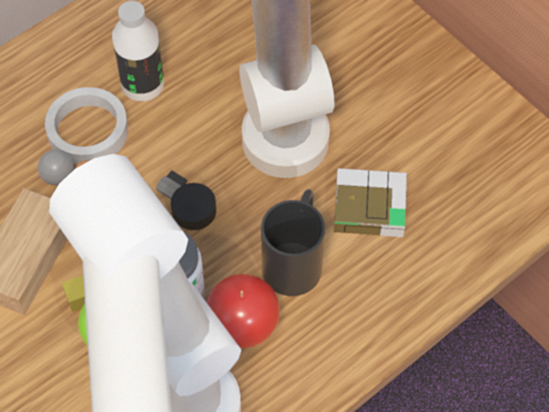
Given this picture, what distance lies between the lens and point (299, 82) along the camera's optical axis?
4.508ft

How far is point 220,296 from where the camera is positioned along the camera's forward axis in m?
1.336

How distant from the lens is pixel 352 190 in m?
1.452

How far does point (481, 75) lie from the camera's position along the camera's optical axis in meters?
1.568

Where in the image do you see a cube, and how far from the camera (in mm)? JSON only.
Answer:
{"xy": [75, 293], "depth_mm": 1386}

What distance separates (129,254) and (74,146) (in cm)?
61.4

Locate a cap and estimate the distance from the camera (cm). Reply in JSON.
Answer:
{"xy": [193, 206], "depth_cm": 144.8}

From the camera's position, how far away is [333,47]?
5.213ft

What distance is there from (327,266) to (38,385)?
352 millimetres

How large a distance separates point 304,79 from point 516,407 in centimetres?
93.9

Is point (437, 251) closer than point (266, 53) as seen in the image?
No

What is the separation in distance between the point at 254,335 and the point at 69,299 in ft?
0.705

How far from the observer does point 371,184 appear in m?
1.456

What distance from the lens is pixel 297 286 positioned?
1392mm

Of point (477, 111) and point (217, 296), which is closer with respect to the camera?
point (217, 296)

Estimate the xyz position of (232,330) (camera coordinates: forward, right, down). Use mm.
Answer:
(1328, -45, 133)

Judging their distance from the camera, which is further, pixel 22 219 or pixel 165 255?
pixel 22 219

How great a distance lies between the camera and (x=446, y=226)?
4.788ft

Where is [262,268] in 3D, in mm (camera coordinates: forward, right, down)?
(1413, -14, 71)
